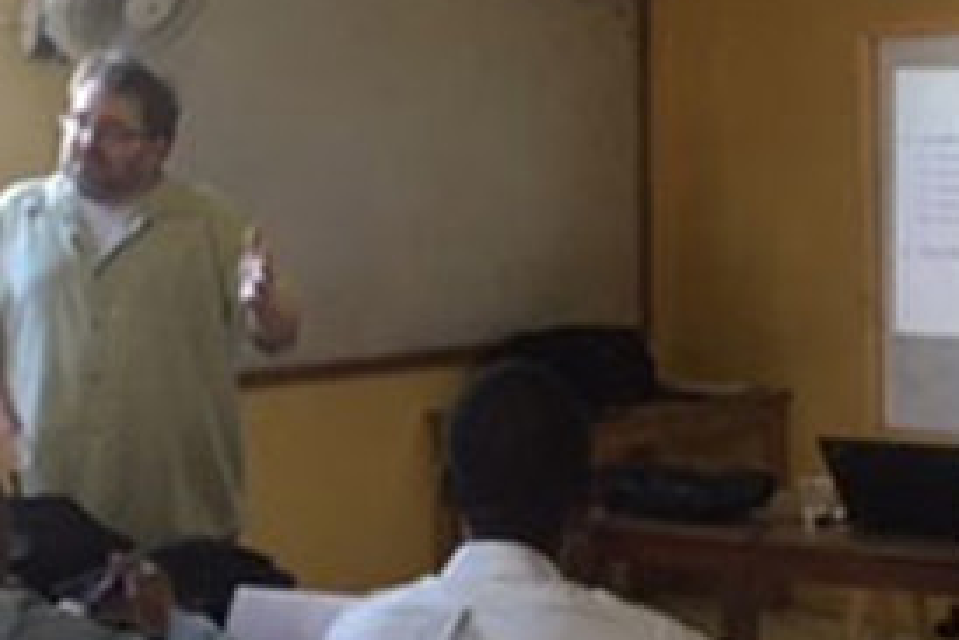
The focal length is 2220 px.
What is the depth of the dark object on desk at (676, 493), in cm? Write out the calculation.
Endpoints: (596, 487), (776, 494)
Actual size ≈ 34.8 cm
Size in the image = √((776 − 596)² + (494 − 487)²) = 180 px
Depth = focal length × actual size ÷ size in the image = 2220 × 34.8 ÷ 180 = 429.2 cm
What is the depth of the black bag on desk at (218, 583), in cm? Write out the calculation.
Endpoints: (166, 579), (295, 579)
Actual size ≈ 20.3 cm
Size in the image = 295 − 166 = 129 px
Depth = focal length × actual size ÷ size in the image = 2220 × 20.3 ÷ 129 = 349.3 cm
